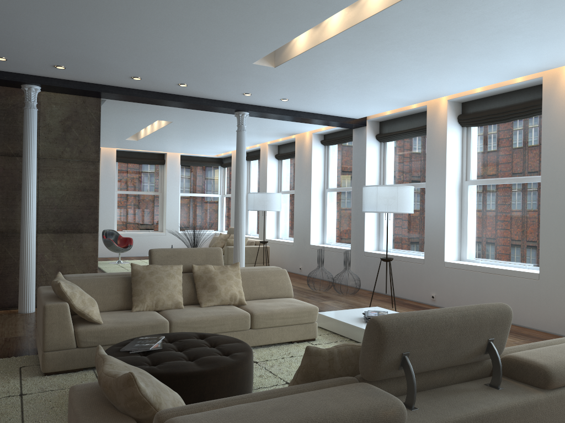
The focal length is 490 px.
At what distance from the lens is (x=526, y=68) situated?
5.45m

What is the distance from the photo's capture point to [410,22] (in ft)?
13.8

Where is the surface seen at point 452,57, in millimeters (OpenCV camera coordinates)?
(1781, -1614, 5120)

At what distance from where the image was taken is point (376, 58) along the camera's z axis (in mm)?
5184

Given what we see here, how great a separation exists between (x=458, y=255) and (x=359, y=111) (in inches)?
108

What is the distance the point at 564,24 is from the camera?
4187 millimetres

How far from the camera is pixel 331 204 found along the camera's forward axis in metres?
10.1

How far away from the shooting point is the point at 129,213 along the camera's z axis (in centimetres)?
1404

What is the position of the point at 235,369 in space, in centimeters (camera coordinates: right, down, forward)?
(-31, 102, 317)

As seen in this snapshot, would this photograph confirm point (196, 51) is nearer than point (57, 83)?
Yes

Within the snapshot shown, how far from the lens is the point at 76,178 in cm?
675

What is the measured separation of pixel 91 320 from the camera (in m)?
4.02

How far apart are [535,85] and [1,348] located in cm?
667

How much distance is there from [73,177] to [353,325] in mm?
4308

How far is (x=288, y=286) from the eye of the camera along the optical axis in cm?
550

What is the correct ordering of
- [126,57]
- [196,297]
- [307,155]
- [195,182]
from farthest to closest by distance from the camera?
1. [195,182]
2. [307,155]
3. [126,57]
4. [196,297]

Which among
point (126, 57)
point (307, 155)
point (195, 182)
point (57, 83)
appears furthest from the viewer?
point (195, 182)

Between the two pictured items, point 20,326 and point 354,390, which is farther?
point 20,326

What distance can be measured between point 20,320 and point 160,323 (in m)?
2.59

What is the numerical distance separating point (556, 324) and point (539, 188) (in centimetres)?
167

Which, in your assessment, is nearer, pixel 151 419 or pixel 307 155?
pixel 151 419

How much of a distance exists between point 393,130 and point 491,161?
204 centimetres

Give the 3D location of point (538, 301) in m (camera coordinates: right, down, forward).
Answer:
(3.02, 1.06, 5.77)
